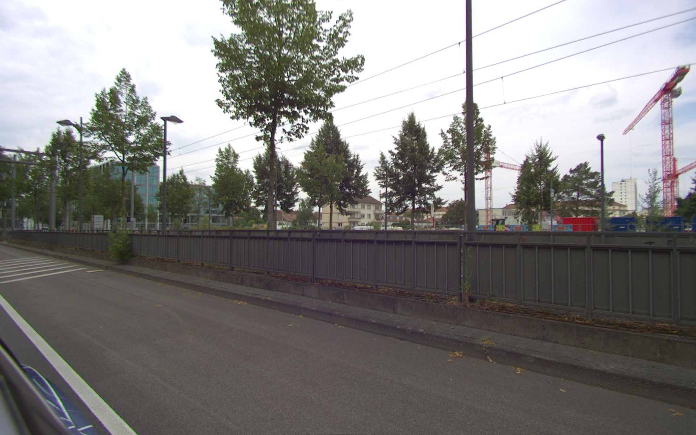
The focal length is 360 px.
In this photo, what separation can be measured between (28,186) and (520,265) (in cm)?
3452

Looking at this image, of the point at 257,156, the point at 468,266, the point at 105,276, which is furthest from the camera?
the point at 257,156

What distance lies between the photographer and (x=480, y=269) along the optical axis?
462 centimetres

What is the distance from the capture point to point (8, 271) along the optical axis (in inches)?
481

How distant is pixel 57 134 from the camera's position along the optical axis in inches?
854

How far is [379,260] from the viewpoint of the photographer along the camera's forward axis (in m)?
5.70

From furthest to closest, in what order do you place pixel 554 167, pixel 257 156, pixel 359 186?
pixel 257 156
pixel 359 186
pixel 554 167

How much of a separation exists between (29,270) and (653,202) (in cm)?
4120

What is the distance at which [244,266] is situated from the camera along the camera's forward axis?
810 cm

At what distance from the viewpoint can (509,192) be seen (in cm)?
2689

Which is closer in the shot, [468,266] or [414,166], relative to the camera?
[468,266]

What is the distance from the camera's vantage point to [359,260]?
5.98 metres

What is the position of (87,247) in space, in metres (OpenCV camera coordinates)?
(-11.68, 1.40, 16.55)

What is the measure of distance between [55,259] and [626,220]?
137ft

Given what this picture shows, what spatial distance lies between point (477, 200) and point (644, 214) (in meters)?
34.5

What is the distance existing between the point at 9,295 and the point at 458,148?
1579cm

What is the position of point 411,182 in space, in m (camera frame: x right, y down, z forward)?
(5.93, -2.79, 30.86)

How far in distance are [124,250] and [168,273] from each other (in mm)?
3877

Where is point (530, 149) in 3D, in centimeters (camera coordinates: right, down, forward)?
(1346, -461, 2586)

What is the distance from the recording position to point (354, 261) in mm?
6045

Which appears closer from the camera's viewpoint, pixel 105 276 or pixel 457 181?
pixel 105 276

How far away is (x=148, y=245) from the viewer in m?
11.8

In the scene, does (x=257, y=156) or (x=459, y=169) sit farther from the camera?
(x=257, y=156)
